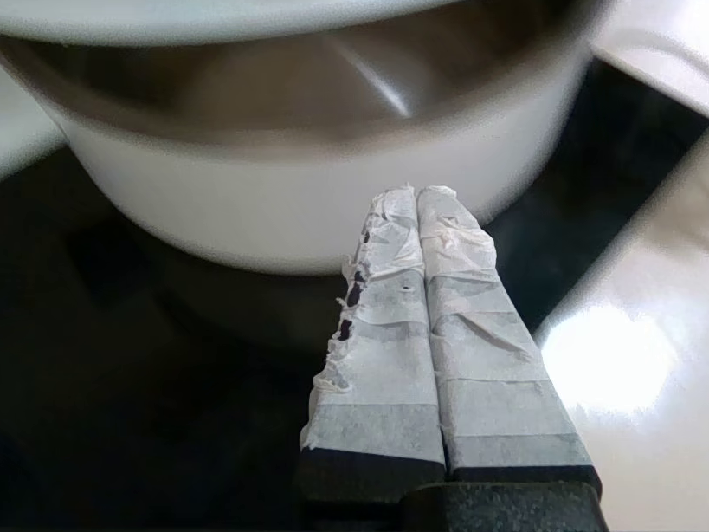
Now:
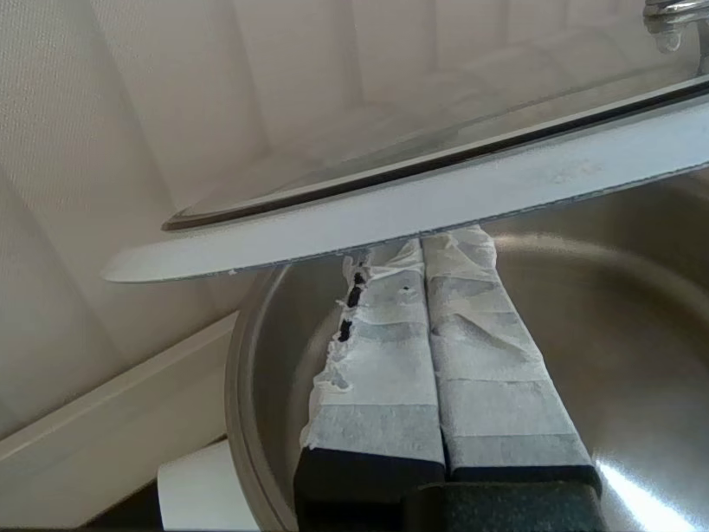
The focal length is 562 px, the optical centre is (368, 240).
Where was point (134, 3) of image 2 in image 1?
out of view
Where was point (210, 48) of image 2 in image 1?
out of view
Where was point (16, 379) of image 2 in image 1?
out of view
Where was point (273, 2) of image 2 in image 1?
out of view
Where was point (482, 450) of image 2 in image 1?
on the gripper
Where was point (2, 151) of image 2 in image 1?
out of view
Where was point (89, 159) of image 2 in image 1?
out of view
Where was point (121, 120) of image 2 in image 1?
out of view
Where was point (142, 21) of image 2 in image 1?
out of view
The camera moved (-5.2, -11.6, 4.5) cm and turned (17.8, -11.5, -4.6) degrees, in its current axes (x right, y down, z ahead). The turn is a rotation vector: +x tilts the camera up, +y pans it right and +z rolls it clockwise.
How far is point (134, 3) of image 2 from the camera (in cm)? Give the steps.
In image 1: out of view, so can't triangulate
Depth ≈ 28.5 cm
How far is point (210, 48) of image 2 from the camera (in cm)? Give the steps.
In image 1: out of view, so can't triangulate
Depth ≈ 32.1 cm
